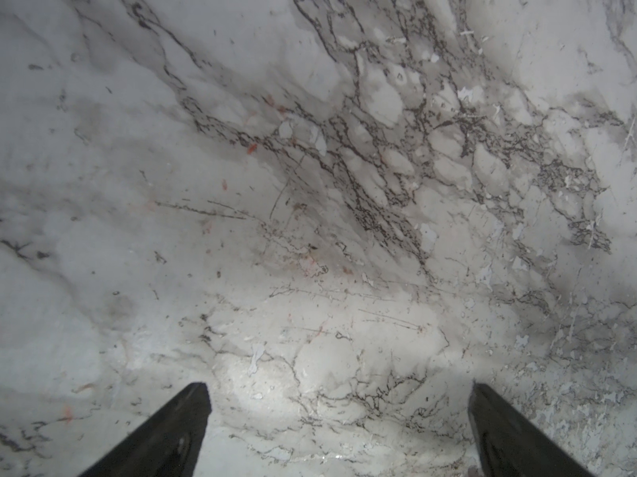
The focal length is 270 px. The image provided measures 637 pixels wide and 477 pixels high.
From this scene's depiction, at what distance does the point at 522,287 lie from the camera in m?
0.197

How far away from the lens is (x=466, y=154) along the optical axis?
171mm

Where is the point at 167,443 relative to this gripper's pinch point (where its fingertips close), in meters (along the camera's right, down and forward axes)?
(-0.049, 0.003, -0.015)

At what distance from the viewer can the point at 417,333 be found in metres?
0.172

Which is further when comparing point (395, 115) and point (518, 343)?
point (518, 343)

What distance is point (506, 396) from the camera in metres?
0.202

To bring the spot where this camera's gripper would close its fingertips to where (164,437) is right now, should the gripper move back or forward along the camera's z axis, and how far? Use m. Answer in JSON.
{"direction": "back", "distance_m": 0.017}

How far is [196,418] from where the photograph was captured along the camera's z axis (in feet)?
0.302

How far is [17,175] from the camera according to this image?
0.111 metres

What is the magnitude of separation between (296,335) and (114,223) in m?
0.098

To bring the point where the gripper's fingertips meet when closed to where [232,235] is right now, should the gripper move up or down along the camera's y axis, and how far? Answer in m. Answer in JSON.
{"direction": "up", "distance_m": 0.053}

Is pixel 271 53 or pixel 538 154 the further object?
pixel 538 154

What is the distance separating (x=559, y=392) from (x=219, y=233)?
12.01 inches

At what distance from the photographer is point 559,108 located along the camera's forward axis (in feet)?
0.632

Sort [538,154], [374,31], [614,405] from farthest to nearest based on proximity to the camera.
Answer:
[614,405], [538,154], [374,31]

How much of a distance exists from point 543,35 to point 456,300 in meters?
0.186

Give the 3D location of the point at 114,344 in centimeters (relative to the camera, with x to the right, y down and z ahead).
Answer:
(-9.0, 4.5, 12.5)

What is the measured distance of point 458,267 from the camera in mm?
177

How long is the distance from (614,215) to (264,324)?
1.012 ft

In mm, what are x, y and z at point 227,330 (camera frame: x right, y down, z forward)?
(-45, 44, 138)

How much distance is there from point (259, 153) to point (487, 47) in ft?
0.531

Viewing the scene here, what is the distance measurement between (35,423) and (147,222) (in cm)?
9.1

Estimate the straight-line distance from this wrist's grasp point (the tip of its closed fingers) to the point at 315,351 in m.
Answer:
0.059

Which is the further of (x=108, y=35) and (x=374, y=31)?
(x=374, y=31)

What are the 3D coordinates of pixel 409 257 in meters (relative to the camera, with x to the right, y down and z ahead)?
(0.058, 0.011, 0.165)

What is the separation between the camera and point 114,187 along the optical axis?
11.9 centimetres

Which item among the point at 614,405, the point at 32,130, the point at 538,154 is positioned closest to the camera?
the point at 32,130
